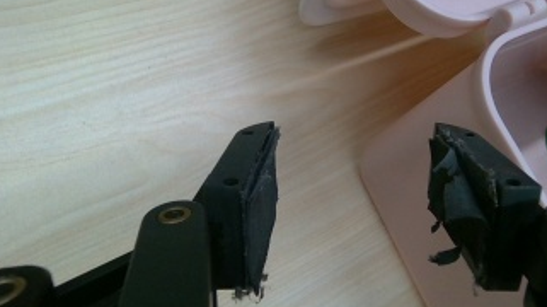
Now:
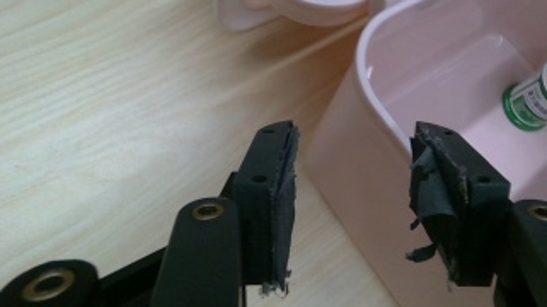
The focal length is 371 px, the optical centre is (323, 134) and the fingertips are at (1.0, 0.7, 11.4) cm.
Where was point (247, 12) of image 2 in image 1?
[326, 9]
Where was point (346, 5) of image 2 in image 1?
[463, 22]
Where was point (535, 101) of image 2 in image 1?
out of view
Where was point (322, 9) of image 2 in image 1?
[442, 21]
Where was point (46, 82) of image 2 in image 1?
[121, 45]
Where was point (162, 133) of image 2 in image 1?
[225, 113]
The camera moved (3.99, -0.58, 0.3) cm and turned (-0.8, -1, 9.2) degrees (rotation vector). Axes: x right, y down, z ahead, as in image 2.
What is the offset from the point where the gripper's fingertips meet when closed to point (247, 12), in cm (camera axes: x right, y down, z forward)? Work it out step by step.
In image 1: (326, 9)
Lens distortion: small
With the camera's turn undone = (326, 9) rotated by (0.8, 1, -9.2) degrees = (312, 4)
Disparity in x = 312 - 247 = 65 px
Pixels from centre = 312 - 323 = -11 px
Depth = (focal length * move right - pixels from centre * move ahead) / disparity = (371 * 3.99 - (-11) * 0.3) / 65 = (1480.29 - (-3.3)) / 65 = 1483.59 / 65 = 22.8 cm
Right of the camera = (x - centre x) * depth / focal length = (247 - 323) * 22.8 / 371 = -4.7 cm
Down from the camera = (y - centre y) * depth / focal length = (12 - 134) * 22.8 / 371 = -7.5 cm
Offset = (right, down, depth) - fingertips = (-4.7, -7.5, 22.8) - (1.0, 0.7, 11.4) = (-5.7, -8.2, 11.4) cm
Between the fingers? no
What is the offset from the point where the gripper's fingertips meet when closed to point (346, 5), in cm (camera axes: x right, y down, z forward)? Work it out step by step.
In image 1: (463, 22)
Lens distortion: small
With the camera's turn undone = (463, 22) rotated by (0.8, 1, -9.2) degrees = (451, -6)
Disparity in x = 451 - 346 = 105 px
Pixels from centre = 451 - 323 = 128 px
Depth = (focal length * move right - pixels from centre * move ahead) / disparity = (371 * 3.99 - 128 * 0.3) / 105 = (1480.29 - 38.4) / 105 = 1441.89 / 105 = 13.7 cm
Right of the camera = (x - centre x) * depth / focal length = (346 - 323) * 13.7 / 371 = 0.8 cm
Down from the camera = (y - centre y) * depth / focal length = (5 - 134) * 13.7 / 371 = -4.8 cm
Offset = (right, down, depth) - fingertips = (0.8, -4.8, 13.7) - (1.0, 0.7, 11.4) = (-0.2, -5.5, 2.3) cm
Between the fingers? no
